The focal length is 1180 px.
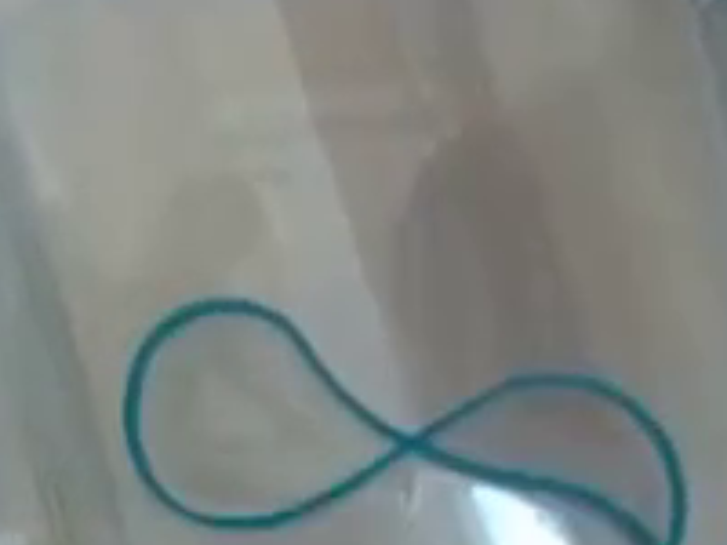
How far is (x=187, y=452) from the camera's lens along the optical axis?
0.554ft

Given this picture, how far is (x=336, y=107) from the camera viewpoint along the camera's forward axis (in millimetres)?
186

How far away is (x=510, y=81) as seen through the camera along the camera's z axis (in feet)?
0.62

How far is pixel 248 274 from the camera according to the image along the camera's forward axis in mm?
177

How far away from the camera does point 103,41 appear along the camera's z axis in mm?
189

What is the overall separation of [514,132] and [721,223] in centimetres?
3.5

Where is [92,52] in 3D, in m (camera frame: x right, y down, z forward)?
(-0.042, -0.033, 0.189)

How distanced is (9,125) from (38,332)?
3.3cm

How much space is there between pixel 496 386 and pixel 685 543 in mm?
35

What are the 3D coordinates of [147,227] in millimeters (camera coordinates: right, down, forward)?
(-32, -6, 180)

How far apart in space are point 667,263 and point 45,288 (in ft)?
0.30

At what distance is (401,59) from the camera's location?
0.19m

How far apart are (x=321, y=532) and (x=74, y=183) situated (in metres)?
0.06

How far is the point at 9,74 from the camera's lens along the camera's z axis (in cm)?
18.8

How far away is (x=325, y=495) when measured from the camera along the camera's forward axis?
0.17 meters

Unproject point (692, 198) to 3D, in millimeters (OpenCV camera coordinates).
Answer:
(50, -11, 182)

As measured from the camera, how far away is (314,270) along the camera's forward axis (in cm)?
17.8

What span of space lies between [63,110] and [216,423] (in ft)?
0.18
